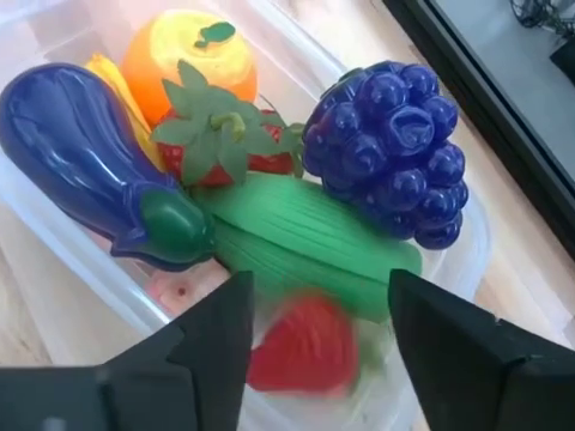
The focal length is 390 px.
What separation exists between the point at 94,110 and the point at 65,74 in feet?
0.047

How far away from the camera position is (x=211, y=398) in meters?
0.066

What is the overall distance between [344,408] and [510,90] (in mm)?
2140

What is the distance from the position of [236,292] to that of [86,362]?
81 mm

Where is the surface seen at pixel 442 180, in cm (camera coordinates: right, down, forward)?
(5.0, -1.1, 12.5)

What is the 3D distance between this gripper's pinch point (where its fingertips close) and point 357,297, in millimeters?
28

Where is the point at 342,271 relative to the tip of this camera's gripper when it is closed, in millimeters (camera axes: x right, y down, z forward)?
(8, -1, 19)

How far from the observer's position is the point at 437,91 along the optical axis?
0.133 m

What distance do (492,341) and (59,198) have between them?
4.27 inches

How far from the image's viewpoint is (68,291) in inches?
5.52

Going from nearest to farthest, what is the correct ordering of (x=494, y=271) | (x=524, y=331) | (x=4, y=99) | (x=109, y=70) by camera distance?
1. (x=524, y=331)
2. (x=4, y=99)
3. (x=109, y=70)
4. (x=494, y=271)

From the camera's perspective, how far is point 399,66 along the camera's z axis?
13.4 centimetres

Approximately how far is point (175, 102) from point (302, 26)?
0.493 feet

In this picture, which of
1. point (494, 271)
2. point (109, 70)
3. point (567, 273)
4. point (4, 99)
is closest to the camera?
point (4, 99)

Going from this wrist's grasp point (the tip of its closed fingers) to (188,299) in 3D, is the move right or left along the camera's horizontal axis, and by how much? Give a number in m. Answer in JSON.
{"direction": "left", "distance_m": 0.045}

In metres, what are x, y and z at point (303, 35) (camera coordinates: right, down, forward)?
(0.010, -0.110, 0.238)

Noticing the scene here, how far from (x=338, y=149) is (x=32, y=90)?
89mm

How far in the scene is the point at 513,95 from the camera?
186.3 centimetres

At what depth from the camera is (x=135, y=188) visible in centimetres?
10.6

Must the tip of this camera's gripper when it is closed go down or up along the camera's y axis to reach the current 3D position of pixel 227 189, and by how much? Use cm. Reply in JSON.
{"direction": "up", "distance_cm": 2.7}

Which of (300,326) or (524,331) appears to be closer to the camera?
(524,331)

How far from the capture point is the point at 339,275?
128mm

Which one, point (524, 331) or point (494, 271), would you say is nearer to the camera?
point (524, 331)

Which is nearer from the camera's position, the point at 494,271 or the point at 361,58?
the point at 494,271

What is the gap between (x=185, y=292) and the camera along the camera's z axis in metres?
0.137

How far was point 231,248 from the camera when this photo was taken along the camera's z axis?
12.5 centimetres

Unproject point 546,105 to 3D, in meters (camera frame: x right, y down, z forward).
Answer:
(1.291, -0.546, 1.932)
